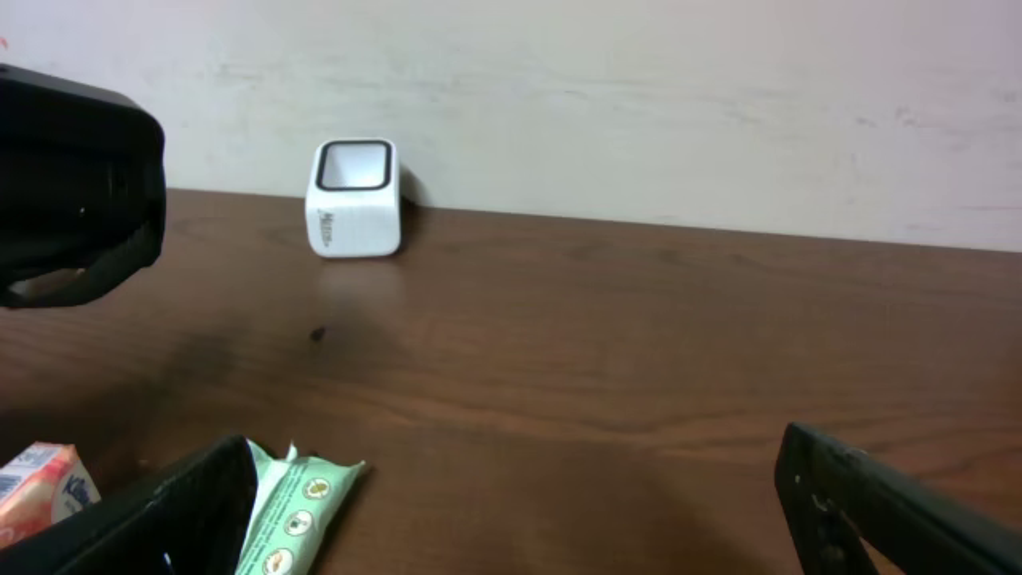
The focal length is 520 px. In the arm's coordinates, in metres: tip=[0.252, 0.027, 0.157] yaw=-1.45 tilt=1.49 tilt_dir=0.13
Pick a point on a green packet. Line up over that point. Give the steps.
Green packet: pixel (304, 487)
Going straight down, the gripper lands: below the image
Error right in the image ≈ -0.100 m
Error up in the image ≈ 0.107 m
Image right, in the arm's axes = (cos(yaw), sin(yaw)) = (cos(-1.45), sin(-1.45)) = (0.121, -0.993)
Image up, in the arm's axes = (-sin(yaw), cos(yaw)) = (0.993, 0.121)
Move = error right × image right + error up × image up = -0.100 × (0.121, -0.993) + 0.107 × (0.993, 0.121) = (0.094, 0.112) m
Target = tip + move = (0.252, 0.027) + (0.094, 0.112) = (0.346, 0.139) m
Length of the move = √(0.094² + 0.112²) = 0.146 m
Lined up already (within 0.02 m)? 0.146 ≥ 0.02, so no
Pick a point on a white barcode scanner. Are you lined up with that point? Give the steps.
White barcode scanner: pixel (353, 194)
Going straight down, the gripper lands: below the image
Error right in the image ≈ -0.149 m
Error up in the image ≈ 0.403 m
Image right, in the arm's axes = (cos(yaw), sin(yaw)) = (cos(-1.45), sin(-1.45)) = (0.121, -0.993)
Image up, in the arm's axes = (-sin(yaw), cos(yaw)) = (0.993, 0.121)
Move = error right × image right + error up × image up = -0.149 × (0.121, -0.993) + 0.403 × (0.993, 0.121) = (0.382, 0.197) m
Target = tip + move = (0.252, 0.027) + (0.382, 0.197) = (0.634, 0.224) m
Length of the move = √(0.382² + 0.197²) = 0.430 m
Lined up (within 0.02 m)? 0.430 ≥ 0.02, so no
